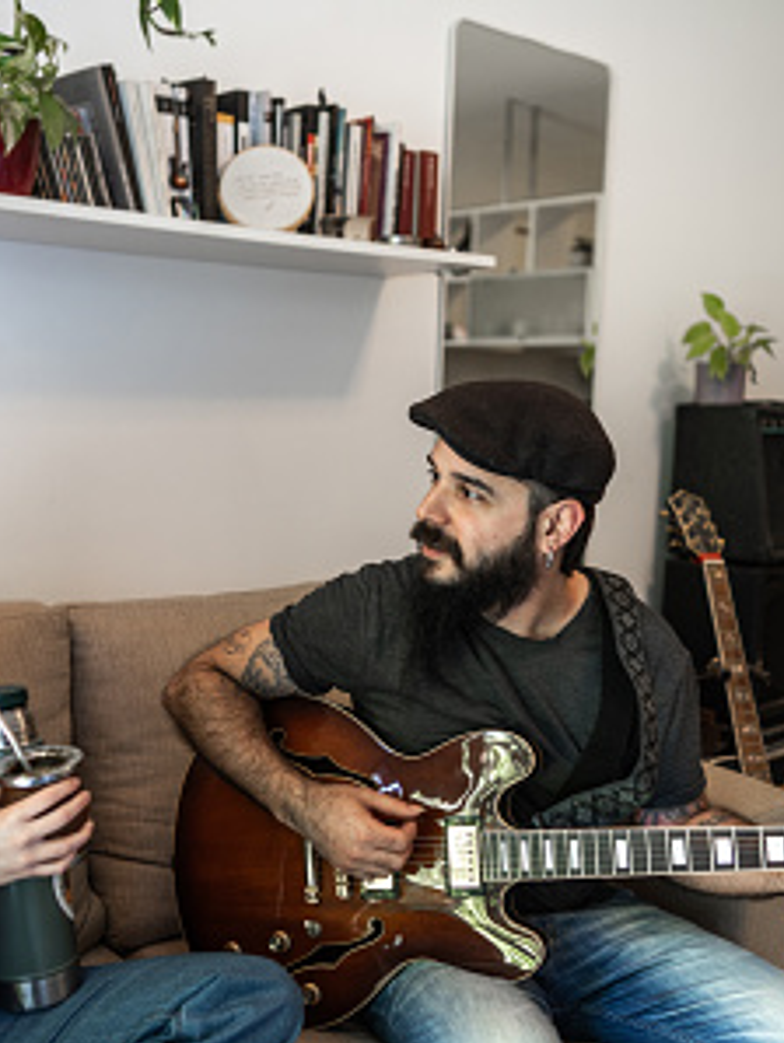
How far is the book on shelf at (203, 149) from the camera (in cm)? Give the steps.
Endpoints: (198, 77), (210, 221)
True span ≈ 23.2 cm
Span in pixels = √((210 − 198)² + (221 − 77)²) = 144 px
Focal length ≈ 1200 px
Depth = focal length × true span / span in pixels = 1200 × 23.2 / 144 = 193.3 cm
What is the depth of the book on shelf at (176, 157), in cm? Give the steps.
Endpoints: (170, 81), (178, 217)
True span ≈ 21.8 cm
Span in pixels = √((178 − 170)² + (217 − 81)²) = 136 px
Depth = focal length × true span / span in pixels = 1200 × 21.8 / 136 = 192.4 cm
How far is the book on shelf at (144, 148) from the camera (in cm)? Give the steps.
Endpoints: (139, 80), (164, 216)
True span ≈ 21.5 cm
Span in pixels = √((164 − 139)² + (216 − 80)²) = 138 px
Depth = focal length × true span / span in pixels = 1200 × 21.5 / 138 = 187.0 cm
